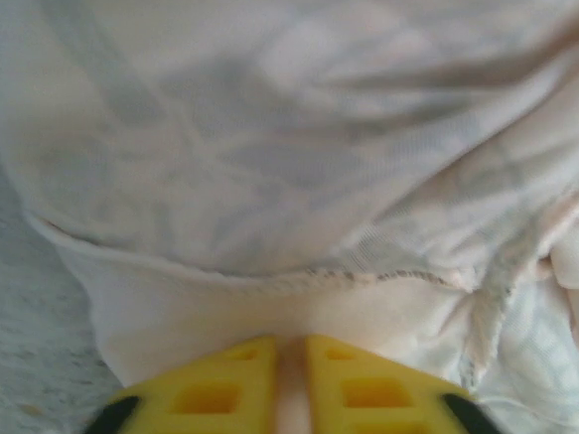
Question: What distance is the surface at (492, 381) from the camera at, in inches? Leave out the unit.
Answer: 3.9

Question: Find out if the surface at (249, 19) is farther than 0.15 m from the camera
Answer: No.

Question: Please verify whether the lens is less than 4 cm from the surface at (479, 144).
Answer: No.

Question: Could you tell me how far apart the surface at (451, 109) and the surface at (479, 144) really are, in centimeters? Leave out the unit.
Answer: 0.9

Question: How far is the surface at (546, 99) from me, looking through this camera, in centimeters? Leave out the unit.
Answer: 6.5

